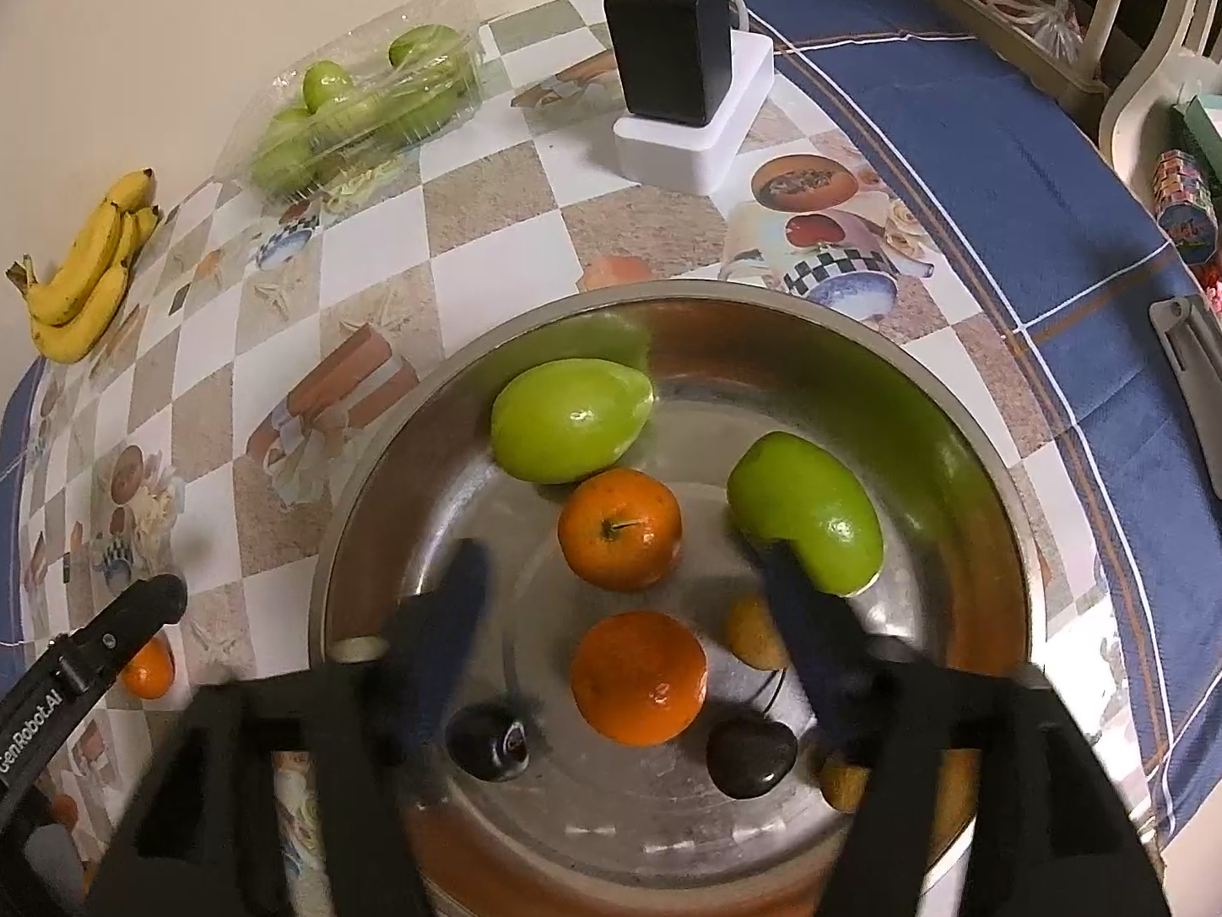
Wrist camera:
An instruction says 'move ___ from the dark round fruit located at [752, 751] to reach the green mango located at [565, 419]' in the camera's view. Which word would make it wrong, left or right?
right
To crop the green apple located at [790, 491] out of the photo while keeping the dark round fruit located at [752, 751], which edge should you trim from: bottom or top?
top
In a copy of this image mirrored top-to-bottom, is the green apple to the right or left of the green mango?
right
